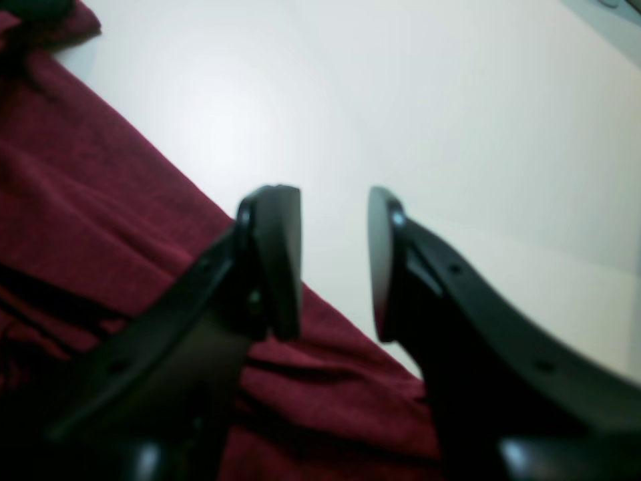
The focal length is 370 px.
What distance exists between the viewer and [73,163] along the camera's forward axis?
18.3 cm

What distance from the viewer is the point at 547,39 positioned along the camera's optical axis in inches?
14.28

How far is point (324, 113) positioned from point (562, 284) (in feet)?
0.732

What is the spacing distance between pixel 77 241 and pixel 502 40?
0.377m

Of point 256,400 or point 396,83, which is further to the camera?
point 396,83

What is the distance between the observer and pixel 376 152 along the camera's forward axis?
0.826 feet

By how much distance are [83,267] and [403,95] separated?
0.771ft

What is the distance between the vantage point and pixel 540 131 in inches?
12.53

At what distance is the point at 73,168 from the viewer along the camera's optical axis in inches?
7.20

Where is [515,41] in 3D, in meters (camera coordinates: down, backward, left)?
(-0.190, -0.343, -0.187)

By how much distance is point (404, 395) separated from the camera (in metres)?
0.196

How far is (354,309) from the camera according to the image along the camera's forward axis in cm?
21.6

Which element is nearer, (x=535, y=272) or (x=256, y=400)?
(x=256, y=400)

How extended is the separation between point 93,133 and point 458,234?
22.8 centimetres

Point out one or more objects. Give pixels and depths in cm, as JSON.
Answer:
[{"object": "shirt", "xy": [38, 200], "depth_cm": 16.8}]

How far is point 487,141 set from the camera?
0.292 m

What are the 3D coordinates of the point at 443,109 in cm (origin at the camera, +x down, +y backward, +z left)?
(-10.3, -28.5, -9.8)
